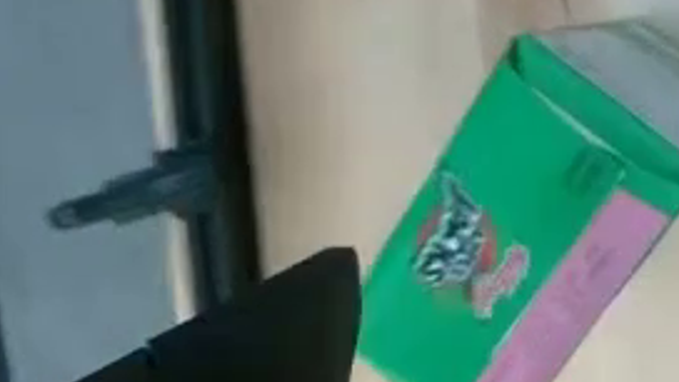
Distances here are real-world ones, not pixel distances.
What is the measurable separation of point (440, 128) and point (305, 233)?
7.3 centimetres

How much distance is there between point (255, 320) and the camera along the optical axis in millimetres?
86

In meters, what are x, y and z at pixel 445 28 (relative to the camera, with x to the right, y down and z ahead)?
(0.036, -0.056, 0.274)

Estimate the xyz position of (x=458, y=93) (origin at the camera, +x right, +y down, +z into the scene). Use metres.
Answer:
(0.041, -0.034, 0.277)

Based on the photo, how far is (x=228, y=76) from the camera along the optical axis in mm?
321

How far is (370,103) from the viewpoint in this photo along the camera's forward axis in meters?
0.297

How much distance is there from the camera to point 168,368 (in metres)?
0.077

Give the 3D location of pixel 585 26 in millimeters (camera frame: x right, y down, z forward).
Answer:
(78, -52, 246)

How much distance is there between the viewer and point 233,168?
1.071 ft

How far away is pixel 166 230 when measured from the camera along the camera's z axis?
0.344m

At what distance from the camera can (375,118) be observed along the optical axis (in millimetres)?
297

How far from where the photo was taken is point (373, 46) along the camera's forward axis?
0.291m

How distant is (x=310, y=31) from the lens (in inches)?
11.94
